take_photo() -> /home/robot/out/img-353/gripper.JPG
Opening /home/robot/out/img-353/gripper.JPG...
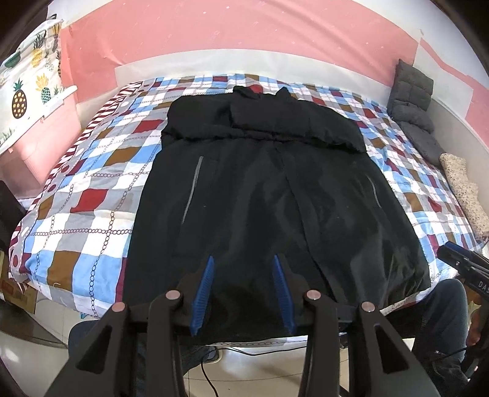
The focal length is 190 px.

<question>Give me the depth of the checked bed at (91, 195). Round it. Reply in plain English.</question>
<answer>Relative to the camera, the checked bed at (91, 195) sits at a depth of 28 cm.</answer>
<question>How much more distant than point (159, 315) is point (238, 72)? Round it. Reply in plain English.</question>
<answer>Relative to the camera, point (238, 72) is deeper than point (159, 315) by 68 cm.</answer>
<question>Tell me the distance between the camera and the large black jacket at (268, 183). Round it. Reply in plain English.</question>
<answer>Along the camera's viewing axis, the large black jacket at (268, 183) is 29 cm out.</answer>
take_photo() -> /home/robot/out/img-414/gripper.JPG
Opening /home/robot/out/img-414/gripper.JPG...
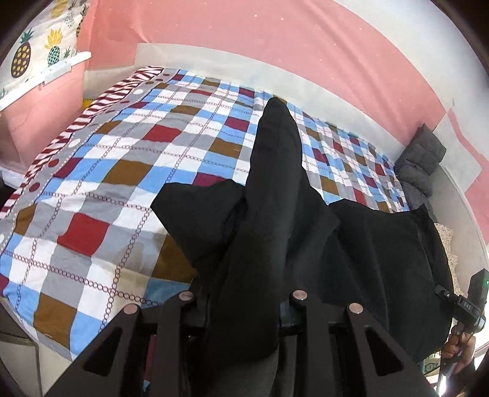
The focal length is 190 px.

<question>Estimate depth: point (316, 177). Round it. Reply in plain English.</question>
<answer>Along the camera's viewing axis, point (316, 177) is 52 cm out.</answer>
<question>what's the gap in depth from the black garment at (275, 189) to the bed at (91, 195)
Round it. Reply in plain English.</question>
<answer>The distance from the camera to the bed at (91, 195) minus the distance to the black garment at (275, 189) comes out to 10 cm.</answer>
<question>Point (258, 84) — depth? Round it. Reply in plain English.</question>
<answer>The range from the camera to point (258, 84) is 71 cm.</answer>
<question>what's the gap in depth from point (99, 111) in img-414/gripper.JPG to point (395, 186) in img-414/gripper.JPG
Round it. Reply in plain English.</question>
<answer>Depth-wise, point (395, 186) in img-414/gripper.JPG exceeds point (99, 111) in img-414/gripper.JPG by 43 cm.</answer>
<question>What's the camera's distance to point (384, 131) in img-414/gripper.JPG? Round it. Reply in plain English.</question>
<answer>Point (384, 131) in img-414/gripper.JPG has a depth from the camera of 77 cm.</answer>
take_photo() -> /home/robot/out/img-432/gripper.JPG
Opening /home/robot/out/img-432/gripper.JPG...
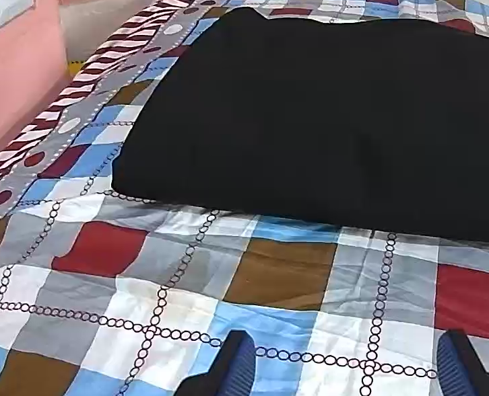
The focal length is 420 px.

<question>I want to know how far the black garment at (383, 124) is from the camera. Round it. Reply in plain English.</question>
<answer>From where the picture was taken, the black garment at (383, 124) is about 34 cm away.</answer>
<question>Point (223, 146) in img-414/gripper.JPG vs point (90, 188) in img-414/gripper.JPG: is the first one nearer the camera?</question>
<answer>nope</answer>
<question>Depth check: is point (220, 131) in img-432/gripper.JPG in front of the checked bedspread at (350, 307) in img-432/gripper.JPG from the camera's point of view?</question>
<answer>nope</answer>
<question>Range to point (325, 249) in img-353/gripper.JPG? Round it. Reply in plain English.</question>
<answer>The camera sees point (325, 249) in img-353/gripper.JPG at a depth of 22 cm.</answer>
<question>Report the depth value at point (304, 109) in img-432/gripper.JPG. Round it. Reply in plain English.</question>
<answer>From the lens, point (304, 109) in img-432/gripper.JPG is about 36 cm away.</answer>
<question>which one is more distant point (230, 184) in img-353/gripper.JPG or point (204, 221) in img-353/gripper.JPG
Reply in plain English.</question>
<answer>Out of point (230, 184) in img-353/gripper.JPG and point (204, 221) in img-353/gripper.JPG, the one further from the camera is point (230, 184) in img-353/gripper.JPG.</answer>
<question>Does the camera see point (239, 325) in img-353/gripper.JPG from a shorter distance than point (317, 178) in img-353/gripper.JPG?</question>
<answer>yep</answer>
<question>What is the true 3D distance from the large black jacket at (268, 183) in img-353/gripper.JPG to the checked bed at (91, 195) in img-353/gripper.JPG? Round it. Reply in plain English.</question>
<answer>The direct distance between the large black jacket at (268, 183) in img-353/gripper.JPG and the checked bed at (91, 195) in img-353/gripper.JPG works out to 33 cm.</answer>
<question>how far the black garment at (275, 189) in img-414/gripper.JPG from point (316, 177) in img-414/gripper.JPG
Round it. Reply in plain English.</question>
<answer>In the real scene, the black garment at (275, 189) in img-414/gripper.JPG and point (316, 177) in img-414/gripper.JPG are separated by 44 cm, point to point.</answer>
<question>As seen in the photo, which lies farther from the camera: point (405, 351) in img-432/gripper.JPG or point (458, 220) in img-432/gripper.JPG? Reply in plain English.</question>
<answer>Between point (405, 351) in img-432/gripper.JPG and point (458, 220) in img-432/gripper.JPG, the more distant from the lens is point (458, 220) in img-432/gripper.JPG.</answer>
